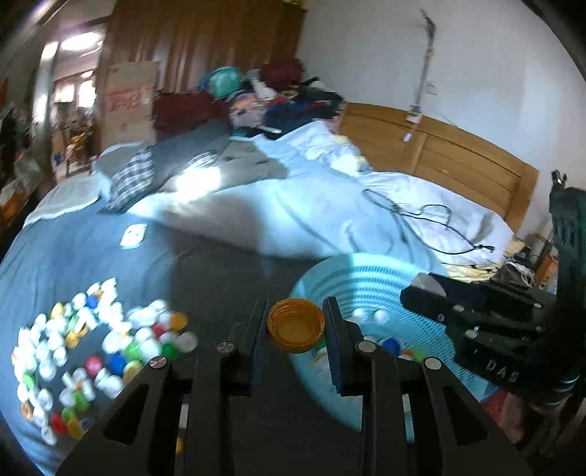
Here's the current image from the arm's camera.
Operator: Need to know how much deeper point (435, 127) is than point (138, 298). Round it. Say it as you would aloud.
Robot: sixty-one centimetres
Operator: Between point (190, 200) and point (197, 103), how much farther out is the latter? Round it. Say it as you would aloud.
Robot: sixty-three centimetres
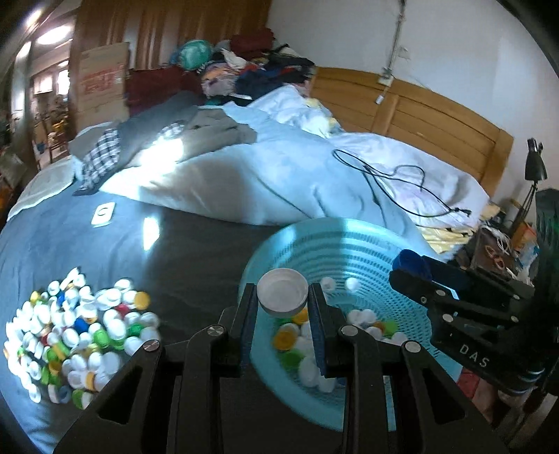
Operator: Need to know how much deeper point (367, 137) is than point (435, 188). Round it. Say it as you would aloud.
Robot: eighteen centimetres
Operator: Between point (175, 128) and point (398, 78), how much farther out is the latter? Round it. Say it as you would aloud.
Robot: fifteen centimetres
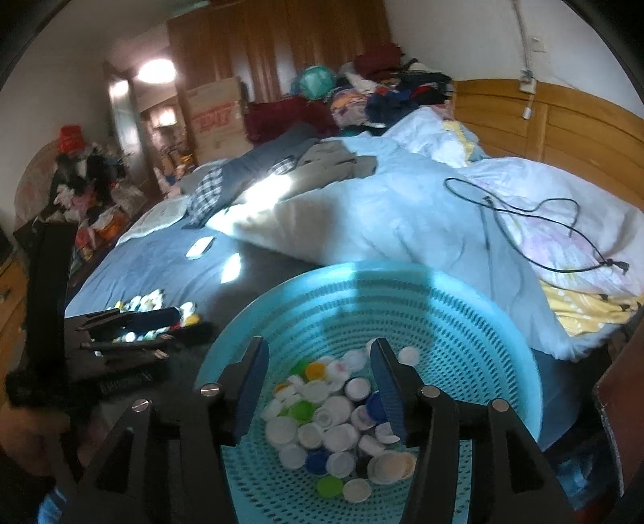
Operator: Need to know how much deeper point (357, 127) is than point (494, 178). Round it. Say it as you would aloud.
Robot: ninety-one centimetres
Operator: Between point (164, 273) and point (152, 211), how much farther out is the latter? Round it. Say it as you would aloud.
Robot: fifty centimetres
